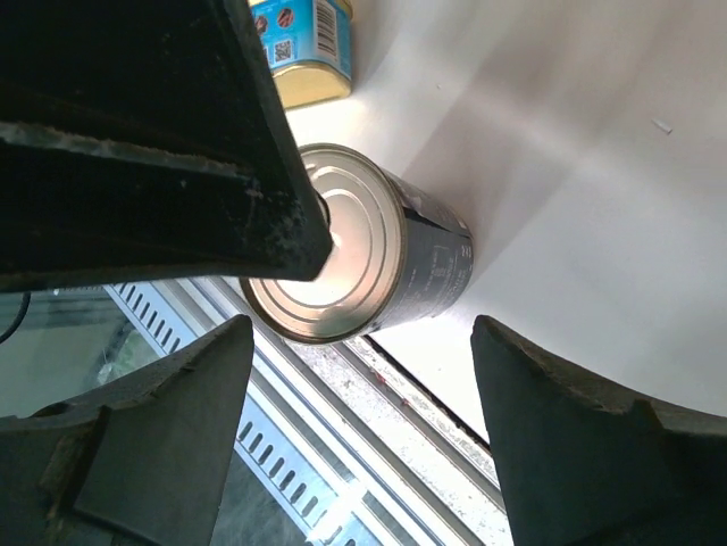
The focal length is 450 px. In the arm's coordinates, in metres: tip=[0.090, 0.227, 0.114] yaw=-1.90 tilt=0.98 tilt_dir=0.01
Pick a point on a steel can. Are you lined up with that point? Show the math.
Steel can: at (398, 267)
Where the gripper would land if lowered straight down: (369, 321)
Gap right in the picture ~ 0.011 m
Gap up in the picture ~ 0.018 m
Picture right, in the arm's axes = (cos(yaw), sin(yaw)) = (cos(-1.90), sin(-1.90)) = (-0.323, -0.946)
Picture up, in the arm's axes = (-sin(yaw), cos(yaw)) = (0.946, -0.323)
Move = gap right * picture right + gap up * picture up = 0.011 * (-0.323, -0.946) + 0.018 * (0.946, -0.323) = (0.013, -0.016) m
Goal = tip + move = (0.090, 0.227) + (0.013, -0.016) = (0.103, 0.211) m
Distance to move = sqrt(0.013**2 + (-0.016)**2) = 0.021 m
Lined up (within 0.02 m)? 0.021 >= 0.02, so no
